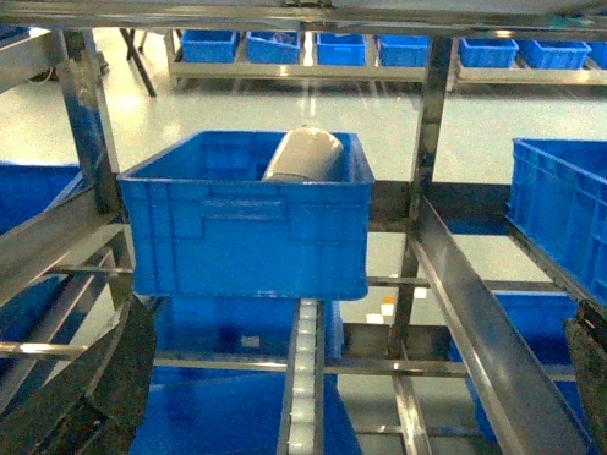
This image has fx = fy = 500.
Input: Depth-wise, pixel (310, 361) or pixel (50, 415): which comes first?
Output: pixel (50, 415)
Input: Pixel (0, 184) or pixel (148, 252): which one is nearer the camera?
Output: pixel (148, 252)
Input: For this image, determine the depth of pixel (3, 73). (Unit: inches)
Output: 29.5 in
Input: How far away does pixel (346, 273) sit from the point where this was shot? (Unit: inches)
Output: 25.5 in
